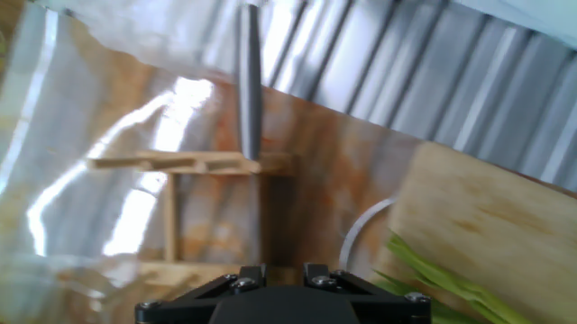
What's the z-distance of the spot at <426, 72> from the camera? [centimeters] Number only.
37.8
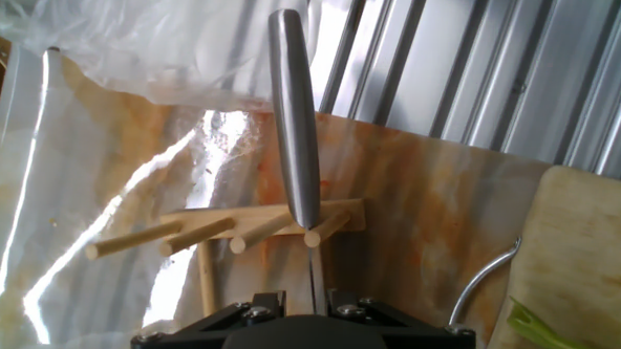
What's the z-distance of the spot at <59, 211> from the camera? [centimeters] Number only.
39.6
